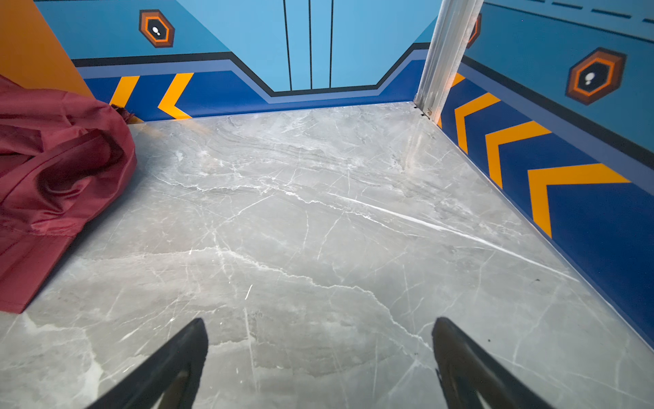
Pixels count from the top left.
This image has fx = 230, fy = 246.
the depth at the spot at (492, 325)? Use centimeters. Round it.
about 17 cm
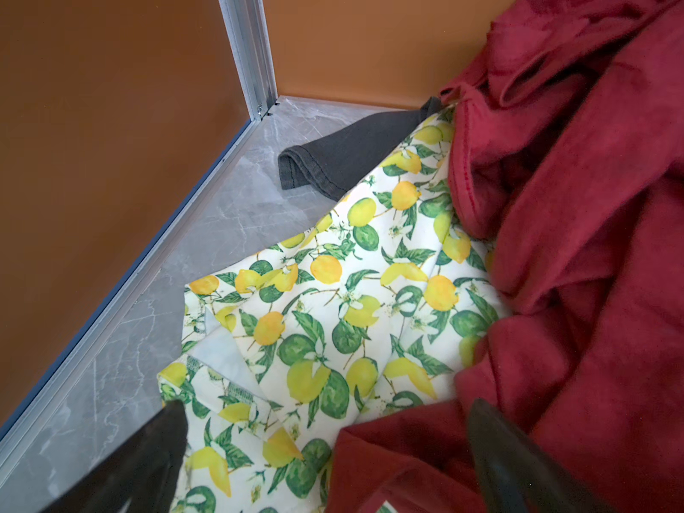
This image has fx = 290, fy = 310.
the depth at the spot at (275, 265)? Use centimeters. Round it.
about 25 cm
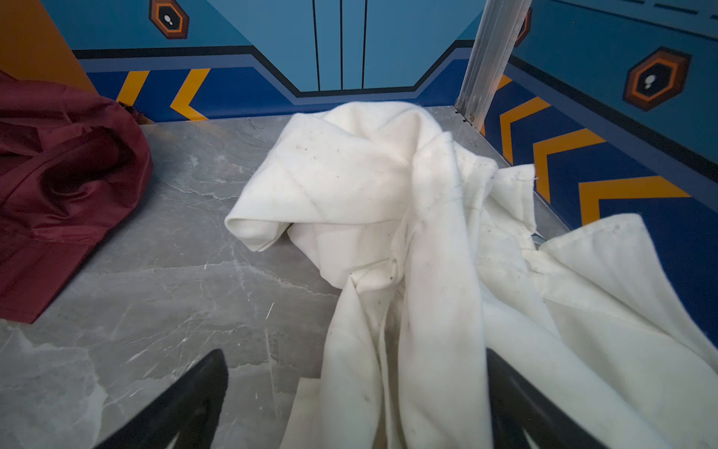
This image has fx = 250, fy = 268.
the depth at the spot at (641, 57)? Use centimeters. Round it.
about 23 cm
